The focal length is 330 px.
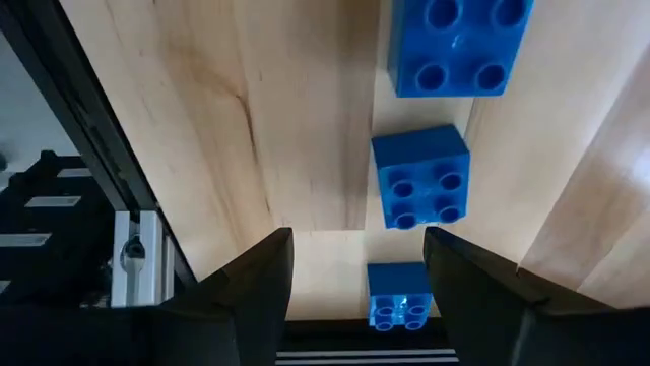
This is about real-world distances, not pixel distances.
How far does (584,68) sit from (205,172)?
143mm

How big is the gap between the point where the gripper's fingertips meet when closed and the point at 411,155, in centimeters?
3.4

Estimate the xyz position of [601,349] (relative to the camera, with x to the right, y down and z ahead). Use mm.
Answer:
(37, 22, 44)

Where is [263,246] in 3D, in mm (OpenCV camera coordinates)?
(-19, 17, 89)

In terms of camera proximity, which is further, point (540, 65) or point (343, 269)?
point (343, 269)

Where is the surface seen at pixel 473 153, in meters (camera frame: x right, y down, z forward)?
(0.056, -0.012, 0.131)

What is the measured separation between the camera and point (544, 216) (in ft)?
0.51

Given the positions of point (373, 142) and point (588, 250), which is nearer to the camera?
point (373, 142)

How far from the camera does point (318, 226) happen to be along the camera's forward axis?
0.518 feet

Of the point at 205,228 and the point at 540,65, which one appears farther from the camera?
the point at 205,228

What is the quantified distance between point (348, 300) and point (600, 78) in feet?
0.53

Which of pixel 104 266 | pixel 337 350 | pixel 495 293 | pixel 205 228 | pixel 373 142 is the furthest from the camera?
pixel 104 266

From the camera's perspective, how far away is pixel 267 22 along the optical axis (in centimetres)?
9.9

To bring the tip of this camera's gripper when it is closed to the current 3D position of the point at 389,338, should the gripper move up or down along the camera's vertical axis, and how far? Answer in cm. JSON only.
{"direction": "down", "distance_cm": 7.9}

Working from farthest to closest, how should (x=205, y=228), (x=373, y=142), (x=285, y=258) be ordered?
(x=205, y=228)
(x=373, y=142)
(x=285, y=258)

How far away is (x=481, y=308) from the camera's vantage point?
0.07 meters

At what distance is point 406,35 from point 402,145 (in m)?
0.04

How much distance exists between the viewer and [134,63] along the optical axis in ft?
0.35

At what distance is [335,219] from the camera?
0.15 m

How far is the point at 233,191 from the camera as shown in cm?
14.3

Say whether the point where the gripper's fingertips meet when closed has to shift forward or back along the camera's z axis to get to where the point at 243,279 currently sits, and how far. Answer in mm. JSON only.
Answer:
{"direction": "back", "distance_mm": 40}

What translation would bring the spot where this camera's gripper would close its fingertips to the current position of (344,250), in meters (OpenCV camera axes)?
(-0.004, 0.016, 0.061)

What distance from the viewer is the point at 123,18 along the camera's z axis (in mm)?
98

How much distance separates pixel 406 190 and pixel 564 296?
0.197 feet

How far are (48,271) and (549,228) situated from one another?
324mm

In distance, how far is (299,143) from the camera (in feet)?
0.42

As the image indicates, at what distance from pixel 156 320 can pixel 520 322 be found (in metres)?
0.06
